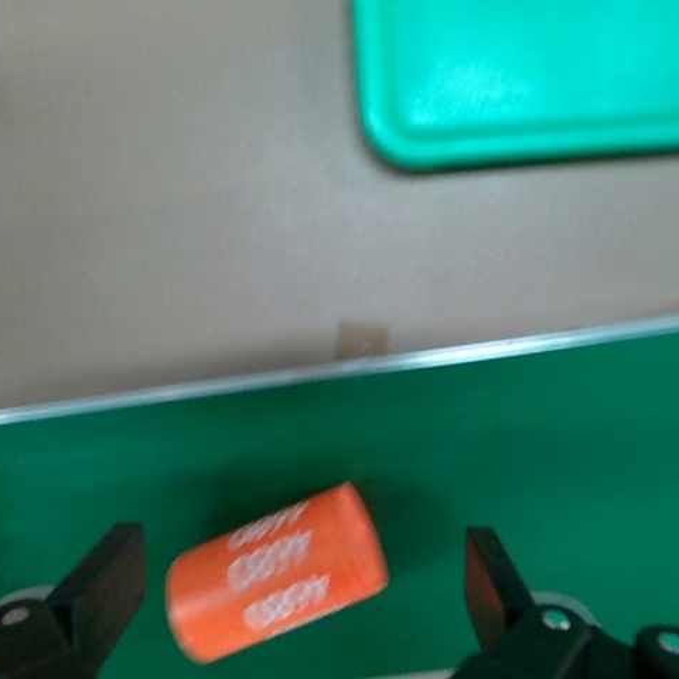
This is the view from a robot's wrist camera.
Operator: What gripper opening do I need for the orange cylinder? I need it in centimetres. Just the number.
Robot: 4.2
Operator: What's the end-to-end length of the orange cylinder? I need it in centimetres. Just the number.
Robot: 8.4
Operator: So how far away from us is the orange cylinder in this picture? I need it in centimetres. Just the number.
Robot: 20.4
